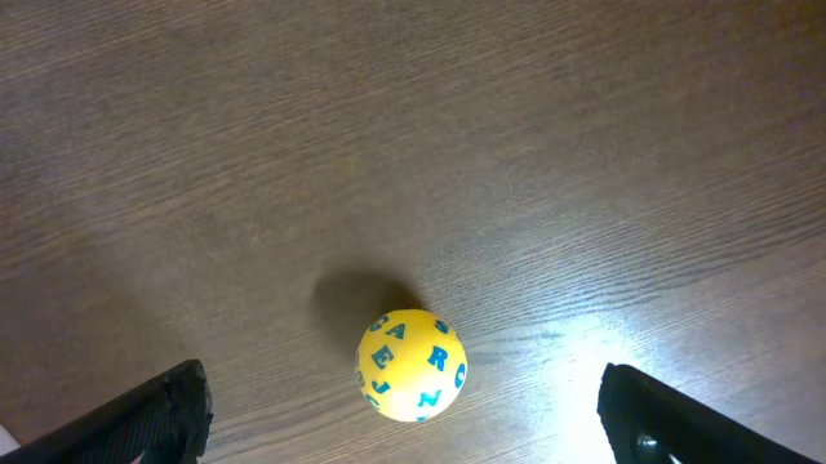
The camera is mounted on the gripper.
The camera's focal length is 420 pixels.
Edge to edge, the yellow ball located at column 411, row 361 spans 0.063 m.
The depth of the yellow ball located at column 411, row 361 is 0.227 m.
